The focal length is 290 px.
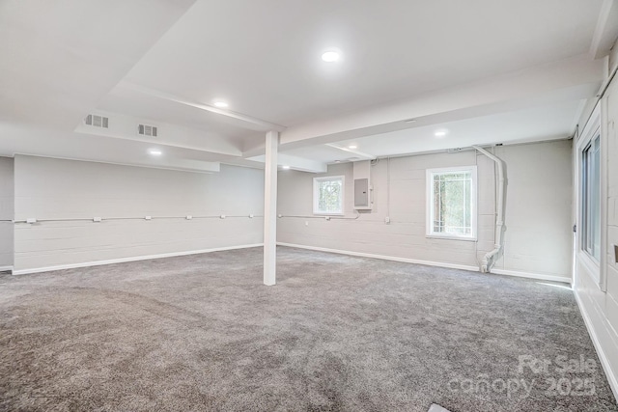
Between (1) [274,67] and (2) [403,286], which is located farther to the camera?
(2) [403,286]

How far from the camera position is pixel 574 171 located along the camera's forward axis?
180 inches

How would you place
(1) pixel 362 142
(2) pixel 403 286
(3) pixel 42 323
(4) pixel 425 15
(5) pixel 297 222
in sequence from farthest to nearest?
(5) pixel 297 222
(1) pixel 362 142
(2) pixel 403 286
(3) pixel 42 323
(4) pixel 425 15

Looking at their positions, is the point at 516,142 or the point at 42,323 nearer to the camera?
the point at 42,323

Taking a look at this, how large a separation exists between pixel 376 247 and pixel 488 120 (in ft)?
13.2

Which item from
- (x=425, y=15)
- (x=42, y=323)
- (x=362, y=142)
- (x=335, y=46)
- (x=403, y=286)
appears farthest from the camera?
(x=362, y=142)

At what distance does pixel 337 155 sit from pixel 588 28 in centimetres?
501

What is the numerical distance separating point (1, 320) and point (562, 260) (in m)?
7.90

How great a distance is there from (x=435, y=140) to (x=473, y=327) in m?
3.40

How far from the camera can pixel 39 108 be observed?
120 inches

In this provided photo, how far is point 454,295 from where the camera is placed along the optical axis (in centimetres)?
411

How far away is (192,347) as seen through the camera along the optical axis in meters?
2.52

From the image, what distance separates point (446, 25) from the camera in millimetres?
2096

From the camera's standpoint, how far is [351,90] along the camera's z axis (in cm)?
325

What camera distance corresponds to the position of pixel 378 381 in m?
2.06

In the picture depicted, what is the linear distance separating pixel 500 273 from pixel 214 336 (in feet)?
17.4

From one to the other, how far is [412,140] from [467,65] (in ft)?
8.88

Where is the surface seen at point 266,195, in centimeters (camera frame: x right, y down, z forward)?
(-70, -17, 471)

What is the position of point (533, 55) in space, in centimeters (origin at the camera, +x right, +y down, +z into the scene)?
(191, -128, 247)

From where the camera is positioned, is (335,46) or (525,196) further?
(525,196)

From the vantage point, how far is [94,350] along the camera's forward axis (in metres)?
2.46

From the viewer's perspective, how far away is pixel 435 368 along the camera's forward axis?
7.33 feet

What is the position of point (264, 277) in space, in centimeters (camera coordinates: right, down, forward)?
(-73, 116, 470)
